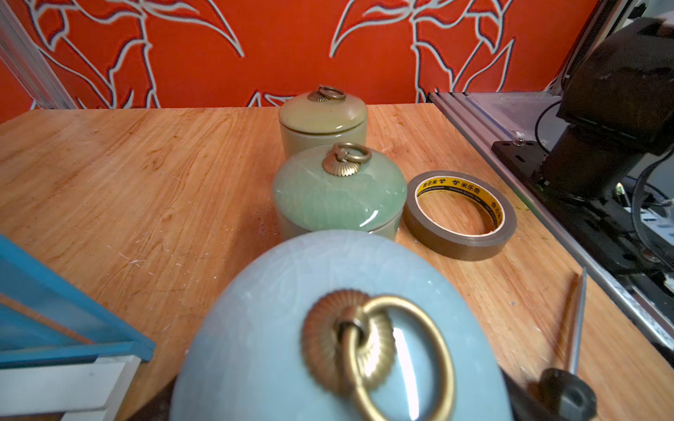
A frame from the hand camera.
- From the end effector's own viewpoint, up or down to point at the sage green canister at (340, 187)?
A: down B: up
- B
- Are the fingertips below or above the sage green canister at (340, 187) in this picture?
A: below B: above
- A
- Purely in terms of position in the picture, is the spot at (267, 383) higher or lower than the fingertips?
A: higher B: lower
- B
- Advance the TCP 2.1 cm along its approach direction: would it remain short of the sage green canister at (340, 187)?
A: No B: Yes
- B
